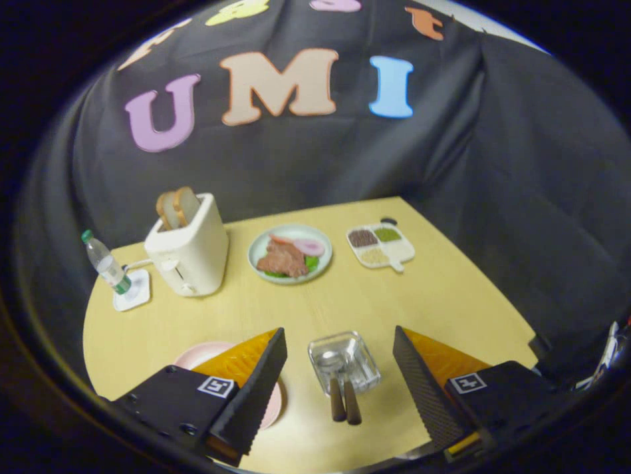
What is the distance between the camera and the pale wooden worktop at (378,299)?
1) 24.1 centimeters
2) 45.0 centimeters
2) 45.0 centimeters
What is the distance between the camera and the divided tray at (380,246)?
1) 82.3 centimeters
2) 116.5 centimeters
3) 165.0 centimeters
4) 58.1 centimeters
4) 58.1 centimeters
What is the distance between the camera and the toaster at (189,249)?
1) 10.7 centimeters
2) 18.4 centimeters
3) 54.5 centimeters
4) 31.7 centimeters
4) 31.7 centimeters
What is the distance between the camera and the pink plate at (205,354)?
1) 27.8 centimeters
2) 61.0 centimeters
1) 27.8 centimeters
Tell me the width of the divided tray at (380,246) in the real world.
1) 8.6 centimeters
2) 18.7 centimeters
2) 18.7 centimeters
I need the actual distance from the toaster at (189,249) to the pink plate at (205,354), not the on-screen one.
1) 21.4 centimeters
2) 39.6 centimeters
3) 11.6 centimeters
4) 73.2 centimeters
1) 21.4 centimeters
